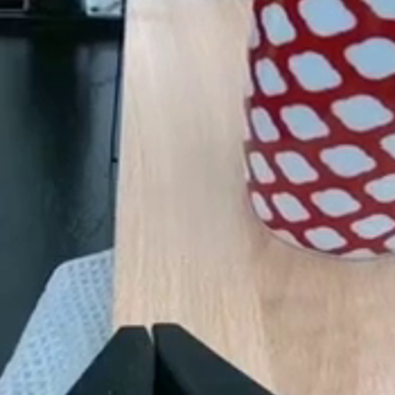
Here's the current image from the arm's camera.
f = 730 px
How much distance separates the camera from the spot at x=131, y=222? approx. 27.4 centimeters
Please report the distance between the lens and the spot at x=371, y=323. approx. 24.2 centimeters
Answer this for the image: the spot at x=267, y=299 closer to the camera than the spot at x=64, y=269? yes
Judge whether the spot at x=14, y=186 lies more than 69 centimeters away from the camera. no
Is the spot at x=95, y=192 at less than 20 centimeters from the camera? no
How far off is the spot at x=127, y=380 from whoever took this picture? approx. 8.2 centimeters
